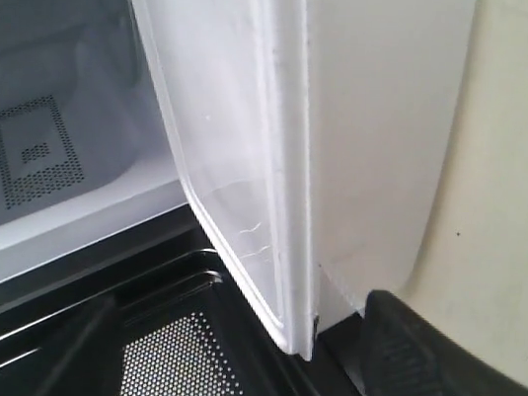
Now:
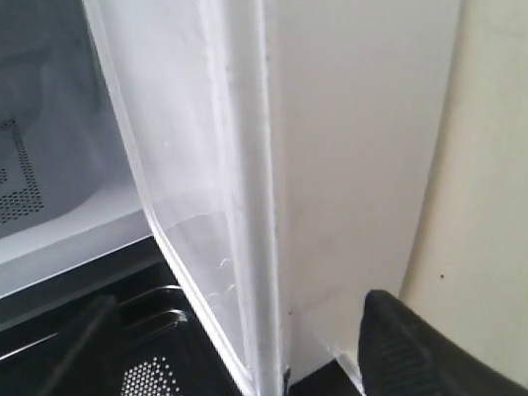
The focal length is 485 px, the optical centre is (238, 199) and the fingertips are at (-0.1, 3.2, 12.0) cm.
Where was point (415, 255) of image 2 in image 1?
[434, 215]
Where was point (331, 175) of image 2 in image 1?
[358, 142]
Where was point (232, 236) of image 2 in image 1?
[269, 197]
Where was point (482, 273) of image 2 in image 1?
[494, 229]
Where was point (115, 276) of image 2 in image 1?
[154, 240]
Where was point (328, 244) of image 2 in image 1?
[354, 204]
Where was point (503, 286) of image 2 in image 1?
[513, 241]
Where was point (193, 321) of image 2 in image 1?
[228, 281]
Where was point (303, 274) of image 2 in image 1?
[332, 231]
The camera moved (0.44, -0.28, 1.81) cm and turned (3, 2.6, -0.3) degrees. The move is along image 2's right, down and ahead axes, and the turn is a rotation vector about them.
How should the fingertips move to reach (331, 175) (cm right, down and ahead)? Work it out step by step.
In image 1: (358, 142)
Lens distortion: small
Corrected for the turn = (358, 142) rotated by (-3, -2.6, 0.3) degrees = (335, 169)
Parallax in y = 169 - 175 = -6 px, too small to triangulate
Estimated depth ≈ 12.4 cm
Right of the camera = (x - centre x) · depth / focal length = (331 - 238) · 12.4 / 485 = 2.4 cm
Down from the camera = (y - centre y) · depth / focal length = (175 - 199) · 12.4 / 485 = -0.6 cm
From the fingertips = (right, down, depth) - fingertips = (2.4, -0.6, 12.4) - (-0.1, 3.2, 12.0) = (2.5, -3.8, 0.4) cm
Between the fingers? no
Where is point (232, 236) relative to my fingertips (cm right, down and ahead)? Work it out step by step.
In image 1: (269, 197)
Lens distortion: small
Corrected for the turn = (269, 197) rotated by (-3, -2.6, 0.3) degrees = (247, 223)
Parallax in x = 247 - 232 = 15 px
Pixels from centre = 247 - 238 = 9 px
Depth = (focal length · move right - pixels from centre · move ahead) / parallax = (485 · 0.44 - 9 · 1.81) / 15 = (213.4 - 16.29) / 15 = 197.11 / 15 = 13.1 cm
Right of the camera = (x - centre x) · depth / focal length = (232 - 238) · 13.1 / 485 = -0.2 cm
Down from the camera = (y - centre y) · depth / focal length = (236 - 199) · 13.1 / 485 = 1.0 cm
From the fingertips = (right, down, depth) - fingertips = (-0.2, 1.0, 13.1) - (-0.1, 3.2, 12.0) = (-0.1, -2.2, 1.1) cm
Between the fingers? no
